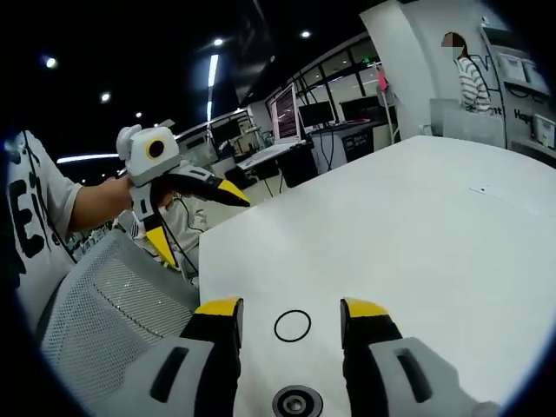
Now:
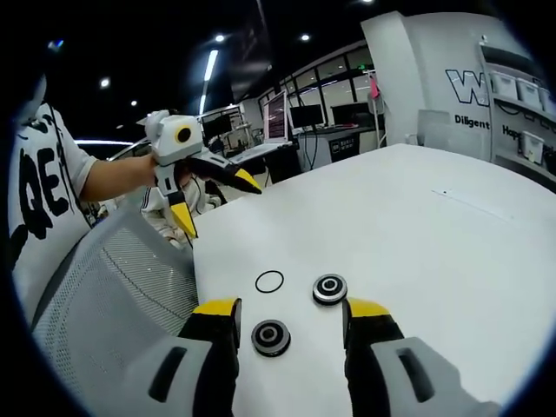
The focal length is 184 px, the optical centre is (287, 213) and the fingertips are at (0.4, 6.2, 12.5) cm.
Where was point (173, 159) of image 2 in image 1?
[148, 177]
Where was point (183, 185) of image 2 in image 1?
[166, 205]
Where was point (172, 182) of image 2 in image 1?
[148, 204]
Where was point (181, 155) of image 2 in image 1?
[156, 172]
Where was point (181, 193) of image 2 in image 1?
[157, 215]
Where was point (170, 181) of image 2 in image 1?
[146, 203]
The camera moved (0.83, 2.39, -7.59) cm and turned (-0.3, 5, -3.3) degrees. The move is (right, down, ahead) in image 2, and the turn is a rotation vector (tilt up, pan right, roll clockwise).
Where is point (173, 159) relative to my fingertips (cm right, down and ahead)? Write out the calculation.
Match in image 1: (148, 177)
Lens distortion: noticeable, but triangulation still works here
With the camera's turn undone = (148, 177) rotated by (0.3, -5, 3.3) degrees = (123, 164)
Shift in x = 123 − 173 = -50 px
Pixels from centre = 123 − 287 = -164 px
Depth = (focal length × move right − pixels from centre × move ahead) / shift = (184 × 0.83 − (-164) × (-7.59)) / (-50) = (152.72 − 1244.76) / (-50) = -1092.04 / (-50) = 21.8 cm
Right of the camera ≈ -16.2 cm
Down from the camera ≈ -7.7 cm
Offset = (right, down, depth) − fingertips = (-16.2, -7.7, 21.8) − (0.4, 6.2, 12.5) = (-16.6, -13.9, 9.3) cm
Is that point where the fingertips would close? no
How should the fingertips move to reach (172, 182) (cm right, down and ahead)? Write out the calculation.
Match in image 1: (148, 204)
Lens distortion: too large to triangulate
Depth by eye ≈ 21.2 cm
Right of the camera ≈ -15.5 cm
Down from the camera ≈ -4.2 cm
Offset = (right, down, depth) − fingertips = (-15.5, -4.2, 21.2) − (0.4, 6.2, 12.5) = (-15.9, -10.4, 8.7) cm
Is that point where the fingertips would close? no
